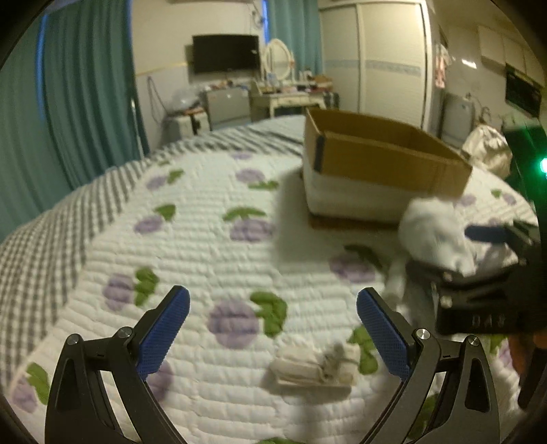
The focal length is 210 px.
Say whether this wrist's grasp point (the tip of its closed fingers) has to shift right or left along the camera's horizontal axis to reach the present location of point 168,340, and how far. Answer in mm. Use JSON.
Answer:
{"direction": "left", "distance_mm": 46}

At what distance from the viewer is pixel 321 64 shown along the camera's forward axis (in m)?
2.093

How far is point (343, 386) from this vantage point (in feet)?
0.363

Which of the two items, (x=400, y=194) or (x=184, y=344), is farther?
(x=400, y=194)

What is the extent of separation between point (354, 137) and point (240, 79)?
2066 mm

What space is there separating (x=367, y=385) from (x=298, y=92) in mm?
2336

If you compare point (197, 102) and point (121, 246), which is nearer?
point (121, 246)

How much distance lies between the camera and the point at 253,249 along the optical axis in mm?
218

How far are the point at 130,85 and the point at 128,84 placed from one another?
20mm

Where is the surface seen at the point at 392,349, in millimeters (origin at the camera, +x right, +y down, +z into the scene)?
(49, 48, 64)

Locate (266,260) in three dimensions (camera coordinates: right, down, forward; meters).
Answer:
(-0.005, 0.030, 0.207)

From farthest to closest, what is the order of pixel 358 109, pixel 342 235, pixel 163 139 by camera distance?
1. pixel 358 109
2. pixel 163 139
3. pixel 342 235

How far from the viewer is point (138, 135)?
1.532 metres

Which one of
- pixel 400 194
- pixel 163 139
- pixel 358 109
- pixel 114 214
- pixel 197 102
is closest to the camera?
pixel 400 194

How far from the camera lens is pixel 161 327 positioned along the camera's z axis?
0.074 meters

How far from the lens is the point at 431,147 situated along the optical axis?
255 mm

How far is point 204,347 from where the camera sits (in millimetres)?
145

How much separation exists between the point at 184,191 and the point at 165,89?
1.881m

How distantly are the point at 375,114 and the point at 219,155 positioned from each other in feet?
7.743

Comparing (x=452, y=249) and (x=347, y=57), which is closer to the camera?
(x=452, y=249)

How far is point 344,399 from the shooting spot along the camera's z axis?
4.15 inches

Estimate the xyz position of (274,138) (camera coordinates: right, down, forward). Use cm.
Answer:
(0.7, -21.8, 47.1)

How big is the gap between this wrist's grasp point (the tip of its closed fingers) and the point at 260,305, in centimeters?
5.2

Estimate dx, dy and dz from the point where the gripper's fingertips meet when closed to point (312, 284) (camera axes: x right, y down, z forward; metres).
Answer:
(0.038, 0.015, 0.054)

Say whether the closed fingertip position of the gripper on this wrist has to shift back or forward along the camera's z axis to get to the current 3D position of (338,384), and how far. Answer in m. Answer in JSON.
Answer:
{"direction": "back", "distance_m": 0.021}

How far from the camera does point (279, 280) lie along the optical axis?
189 millimetres

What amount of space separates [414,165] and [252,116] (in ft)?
6.858
